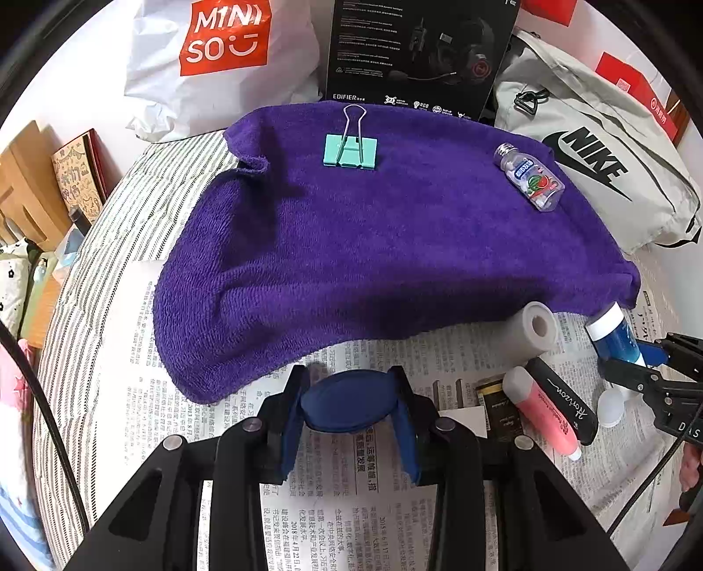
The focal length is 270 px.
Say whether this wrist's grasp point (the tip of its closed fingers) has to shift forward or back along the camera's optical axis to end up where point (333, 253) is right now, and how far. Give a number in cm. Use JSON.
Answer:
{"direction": "forward", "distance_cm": 2.5}

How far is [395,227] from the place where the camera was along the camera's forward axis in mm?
169

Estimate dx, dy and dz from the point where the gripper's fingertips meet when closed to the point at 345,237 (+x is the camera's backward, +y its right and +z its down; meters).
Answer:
(-0.031, -0.001, -0.076)

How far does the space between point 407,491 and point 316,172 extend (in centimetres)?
21.6

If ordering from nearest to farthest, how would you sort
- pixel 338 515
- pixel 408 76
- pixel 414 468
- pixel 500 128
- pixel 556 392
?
pixel 414 468 → pixel 338 515 → pixel 556 392 → pixel 408 76 → pixel 500 128

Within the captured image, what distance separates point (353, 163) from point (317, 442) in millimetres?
195

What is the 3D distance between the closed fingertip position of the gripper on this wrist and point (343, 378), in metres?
0.036

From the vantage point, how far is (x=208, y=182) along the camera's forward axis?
0.624 ft

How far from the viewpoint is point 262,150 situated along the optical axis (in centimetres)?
16.8

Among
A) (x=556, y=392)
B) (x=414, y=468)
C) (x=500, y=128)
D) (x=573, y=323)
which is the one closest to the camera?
(x=414, y=468)

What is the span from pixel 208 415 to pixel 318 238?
11.8cm

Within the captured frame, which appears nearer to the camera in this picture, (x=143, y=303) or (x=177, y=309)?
(x=177, y=309)

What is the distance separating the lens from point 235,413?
11.4 cm

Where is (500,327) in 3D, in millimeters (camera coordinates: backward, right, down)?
(-143, 92, 14)

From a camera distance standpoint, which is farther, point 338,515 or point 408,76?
point 408,76

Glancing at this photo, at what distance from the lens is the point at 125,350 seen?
11.7 cm

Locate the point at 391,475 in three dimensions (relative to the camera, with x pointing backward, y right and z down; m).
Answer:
(-0.106, 0.021, 0.079)

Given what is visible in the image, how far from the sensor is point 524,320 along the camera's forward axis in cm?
11.7

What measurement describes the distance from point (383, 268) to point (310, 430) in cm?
9.6

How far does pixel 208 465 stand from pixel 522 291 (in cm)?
15.5

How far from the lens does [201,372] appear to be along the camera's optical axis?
10.5cm

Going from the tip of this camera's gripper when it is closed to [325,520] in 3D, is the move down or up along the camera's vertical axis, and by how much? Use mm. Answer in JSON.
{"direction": "down", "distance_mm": 62}

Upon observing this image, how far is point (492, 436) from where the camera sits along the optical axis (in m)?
0.108

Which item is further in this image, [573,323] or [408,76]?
[408,76]

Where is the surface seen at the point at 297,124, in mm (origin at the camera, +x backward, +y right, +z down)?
(-201, -45, -163)

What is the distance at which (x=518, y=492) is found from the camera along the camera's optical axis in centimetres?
4.6

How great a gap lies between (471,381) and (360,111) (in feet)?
0.777
